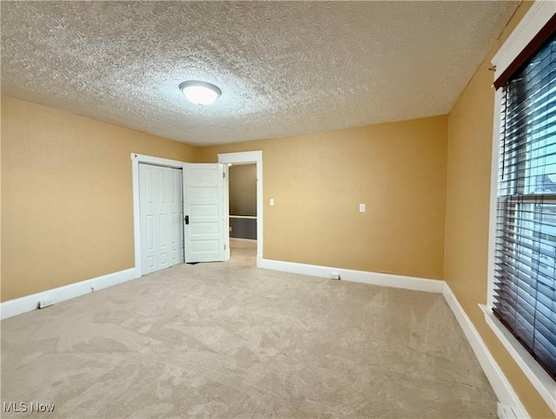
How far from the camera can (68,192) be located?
309 centimetres

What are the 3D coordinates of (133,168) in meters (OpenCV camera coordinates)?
(-2.30, -0.65, 3.81)

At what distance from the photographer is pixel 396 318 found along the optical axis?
8.39 ft

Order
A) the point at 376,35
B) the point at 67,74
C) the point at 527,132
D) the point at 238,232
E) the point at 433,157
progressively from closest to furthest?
the point at 527,132 < the point at 376,35 < the point at 67,74 < the point at 433,157 < the point at 238,232

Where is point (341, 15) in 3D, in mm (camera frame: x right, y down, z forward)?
(379, -1154, 1417)

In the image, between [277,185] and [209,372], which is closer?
[209,372]

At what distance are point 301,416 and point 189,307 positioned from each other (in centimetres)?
184

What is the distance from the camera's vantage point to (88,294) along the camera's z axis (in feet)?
10.5

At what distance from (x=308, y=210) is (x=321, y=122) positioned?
56.1 inches

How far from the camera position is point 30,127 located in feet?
9.02

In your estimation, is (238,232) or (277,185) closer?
(277,185)

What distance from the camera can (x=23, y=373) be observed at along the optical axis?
175 cm

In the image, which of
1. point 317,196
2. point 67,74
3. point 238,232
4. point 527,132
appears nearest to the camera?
point 527,132

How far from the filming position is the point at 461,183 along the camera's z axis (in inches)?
98.5

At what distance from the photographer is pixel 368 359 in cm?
192

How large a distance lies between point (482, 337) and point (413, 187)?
201 centimetres

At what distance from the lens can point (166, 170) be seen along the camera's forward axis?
4.43 meters

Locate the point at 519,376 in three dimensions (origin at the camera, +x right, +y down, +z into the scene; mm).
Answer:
(1319, 917, 1308)

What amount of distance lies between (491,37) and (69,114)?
4.35 meters

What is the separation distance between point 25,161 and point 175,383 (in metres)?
2.98

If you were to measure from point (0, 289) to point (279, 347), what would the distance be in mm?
3029

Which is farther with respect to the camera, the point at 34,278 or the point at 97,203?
the point at 97,203

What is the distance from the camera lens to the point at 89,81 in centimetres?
222
